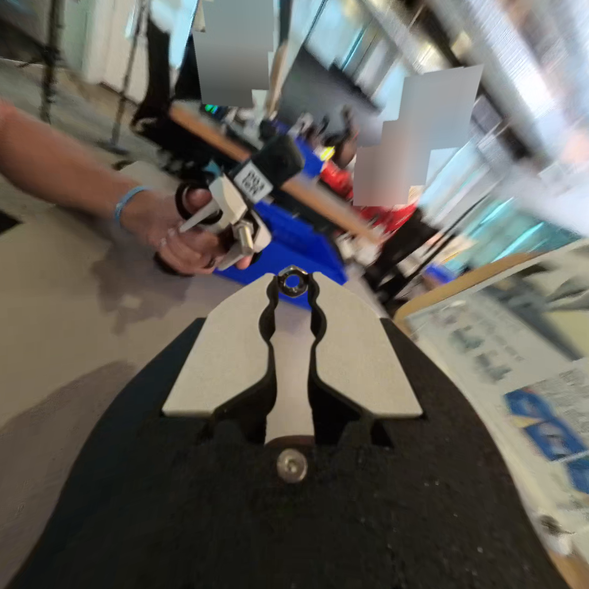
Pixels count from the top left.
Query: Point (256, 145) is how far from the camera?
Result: 0.646 meters
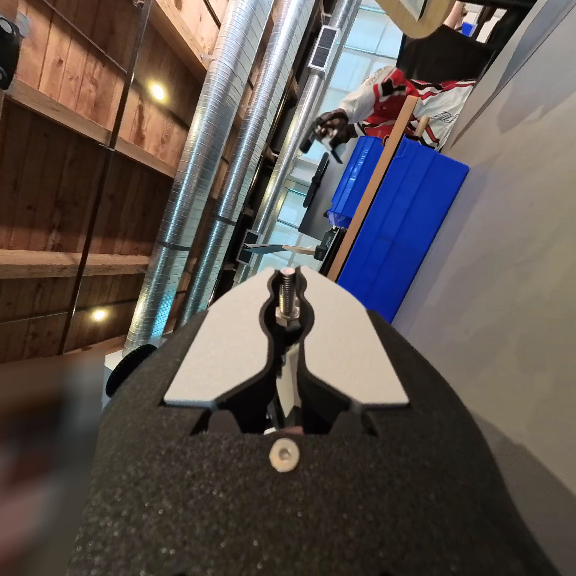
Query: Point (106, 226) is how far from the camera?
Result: 2.696 meters
